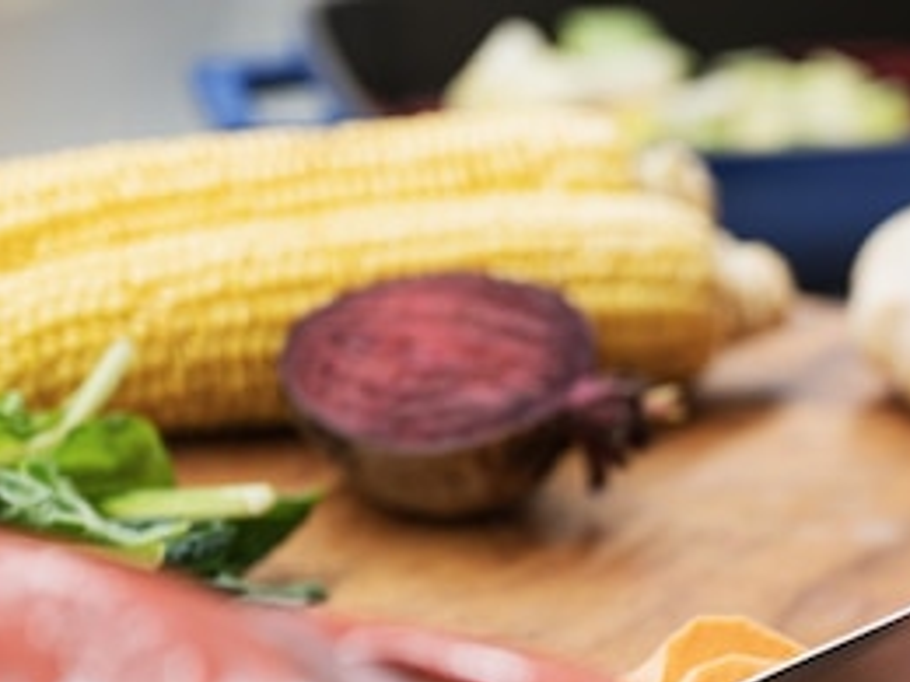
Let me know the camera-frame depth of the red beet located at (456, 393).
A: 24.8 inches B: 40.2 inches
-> B
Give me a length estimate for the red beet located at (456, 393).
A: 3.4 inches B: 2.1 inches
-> A
